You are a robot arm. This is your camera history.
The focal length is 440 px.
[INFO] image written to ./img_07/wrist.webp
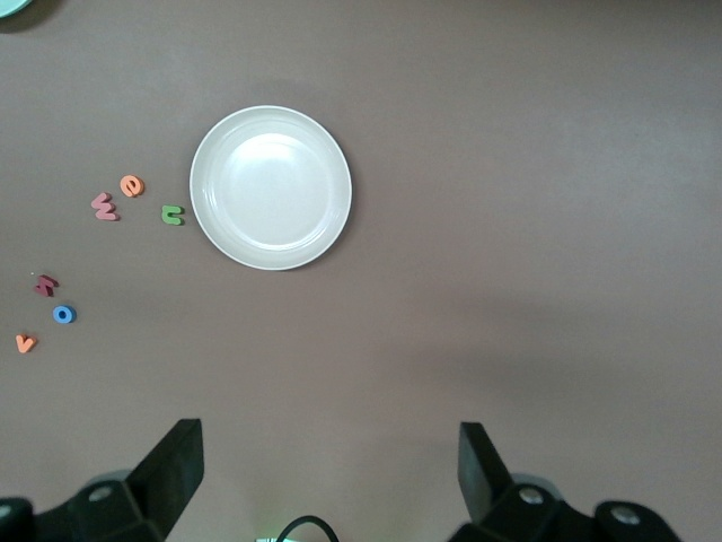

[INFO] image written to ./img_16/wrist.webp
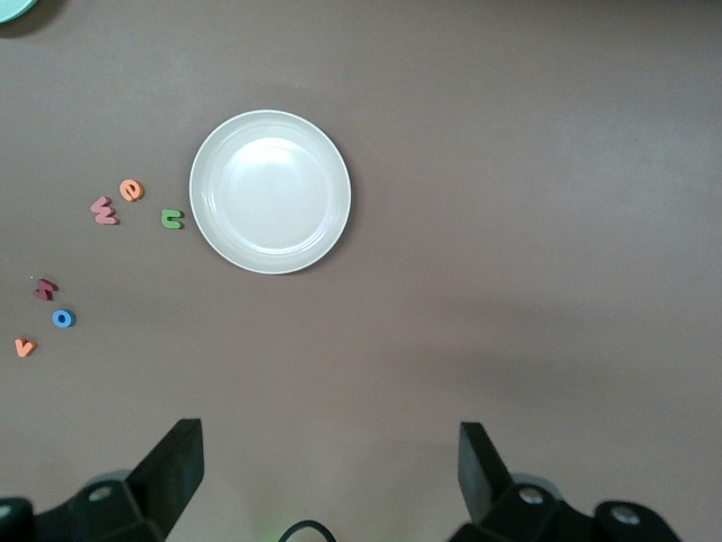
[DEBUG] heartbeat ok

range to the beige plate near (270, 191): 55 cm
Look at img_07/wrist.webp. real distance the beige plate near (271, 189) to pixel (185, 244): 14 cm
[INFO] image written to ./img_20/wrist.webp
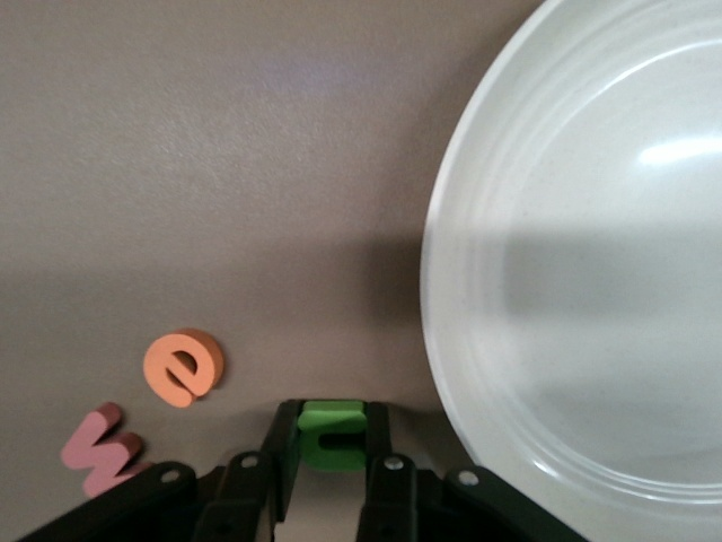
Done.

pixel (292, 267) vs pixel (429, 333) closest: pixel (429, 333)
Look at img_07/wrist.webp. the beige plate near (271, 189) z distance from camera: 55 cm
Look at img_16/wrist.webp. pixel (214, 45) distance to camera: 52 cm
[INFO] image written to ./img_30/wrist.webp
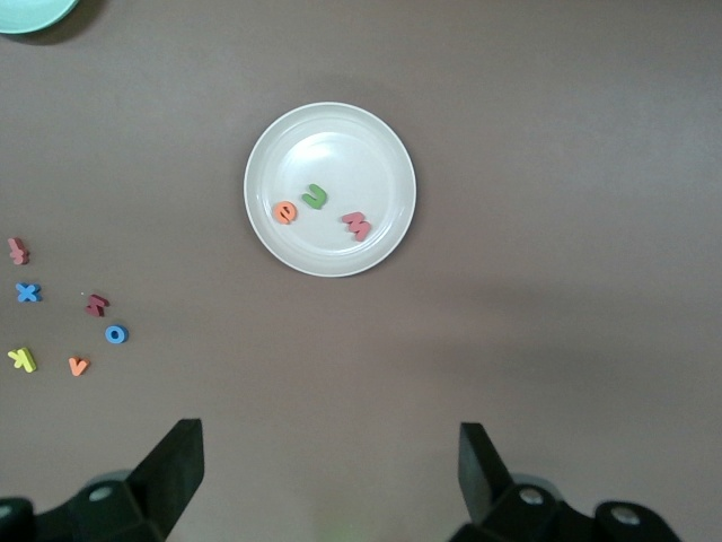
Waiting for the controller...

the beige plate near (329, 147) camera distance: 51 cm
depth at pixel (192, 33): 49 cm
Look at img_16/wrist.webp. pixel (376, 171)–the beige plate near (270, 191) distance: 14 cm
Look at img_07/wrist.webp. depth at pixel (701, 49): 52 cm
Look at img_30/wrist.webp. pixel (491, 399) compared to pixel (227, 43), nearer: pixel (227, 43)
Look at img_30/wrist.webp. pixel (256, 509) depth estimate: 63 cm
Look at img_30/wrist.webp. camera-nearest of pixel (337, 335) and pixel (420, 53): pixel (420, 53)
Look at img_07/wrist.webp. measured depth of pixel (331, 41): 52 cm
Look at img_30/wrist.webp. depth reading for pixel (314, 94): 50 cm
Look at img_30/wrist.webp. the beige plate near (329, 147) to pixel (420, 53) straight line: 15 cm
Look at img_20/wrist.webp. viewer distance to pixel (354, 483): 16 cm
